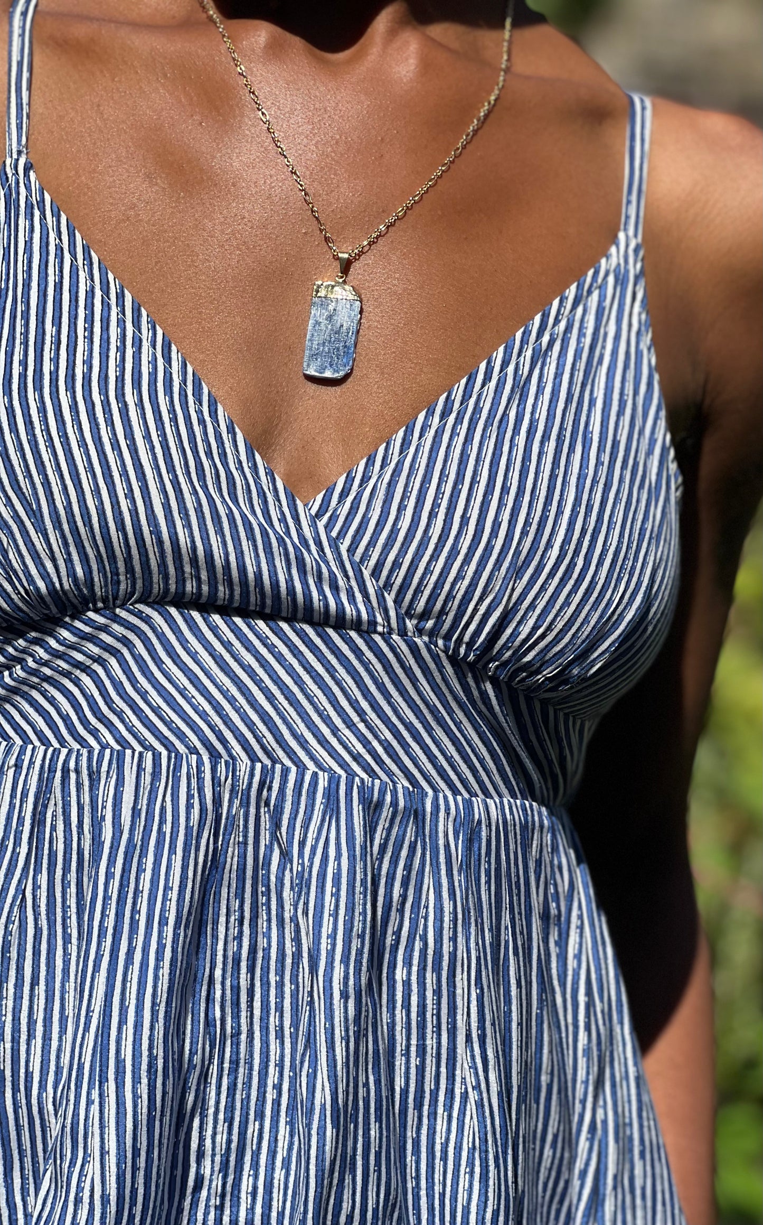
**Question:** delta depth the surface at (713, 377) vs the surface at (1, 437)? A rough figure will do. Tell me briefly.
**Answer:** by 123 millimeters

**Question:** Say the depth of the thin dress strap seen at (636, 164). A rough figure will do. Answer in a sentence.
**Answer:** I'd estimate 879 millimeters.

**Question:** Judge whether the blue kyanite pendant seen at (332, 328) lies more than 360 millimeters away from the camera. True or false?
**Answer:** true

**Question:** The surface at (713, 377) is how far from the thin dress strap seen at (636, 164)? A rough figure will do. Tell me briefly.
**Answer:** approx 101 millimeters

